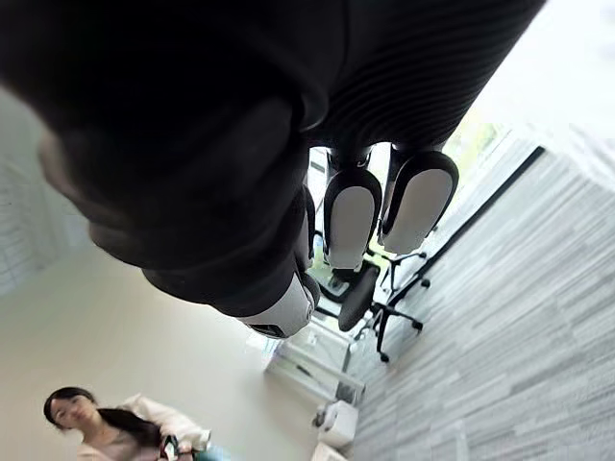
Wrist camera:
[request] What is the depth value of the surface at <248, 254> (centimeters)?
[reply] 8 cm
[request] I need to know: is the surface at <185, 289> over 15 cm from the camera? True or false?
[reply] False
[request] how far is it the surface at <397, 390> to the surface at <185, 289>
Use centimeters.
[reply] 182 cm
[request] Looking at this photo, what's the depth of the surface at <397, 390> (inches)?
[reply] 63 in
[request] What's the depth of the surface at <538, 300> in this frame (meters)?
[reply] 1.01 m
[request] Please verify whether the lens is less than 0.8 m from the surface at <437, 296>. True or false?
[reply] False
